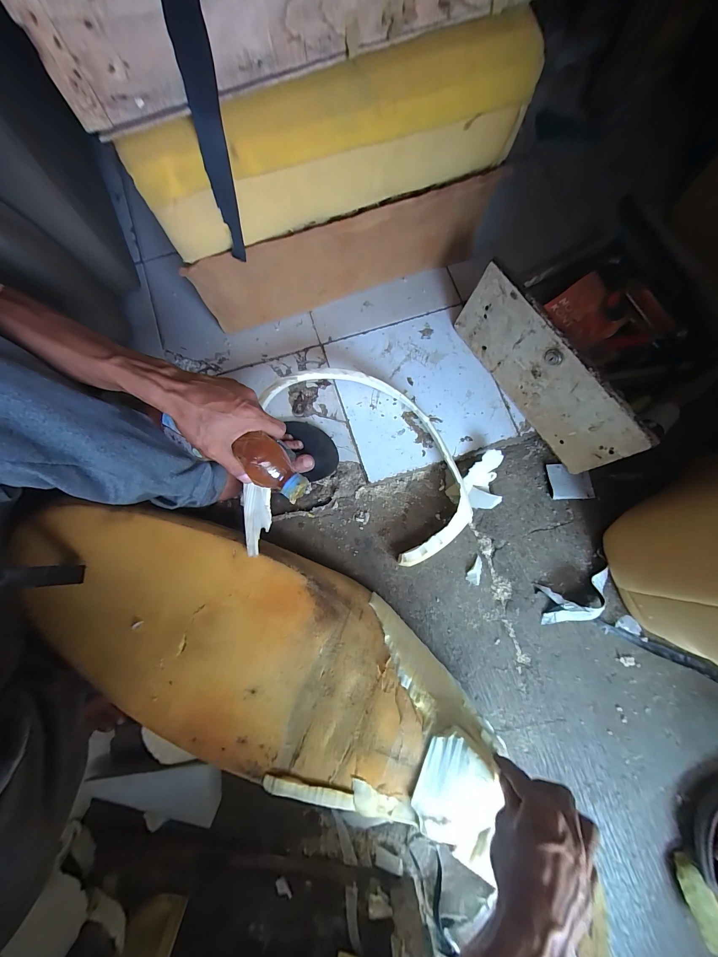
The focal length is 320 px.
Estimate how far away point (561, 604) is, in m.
0.508
